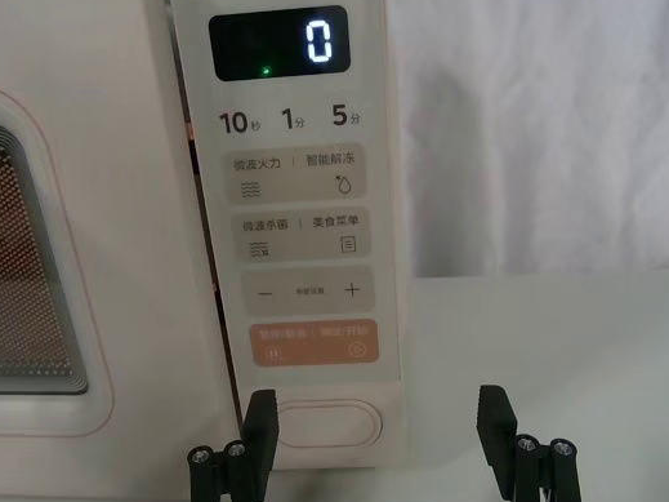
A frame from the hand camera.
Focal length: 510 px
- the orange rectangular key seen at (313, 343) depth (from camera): 24 centimeters.
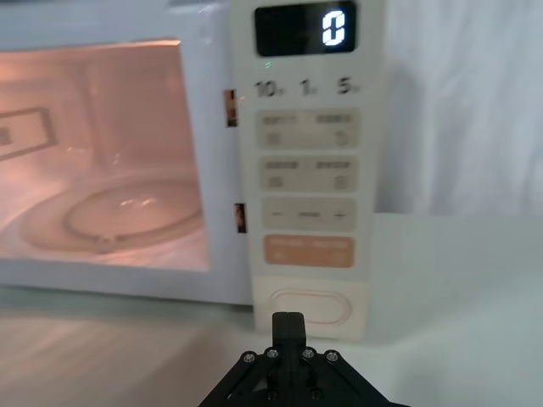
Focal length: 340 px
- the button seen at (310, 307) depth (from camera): 24 centimeters.
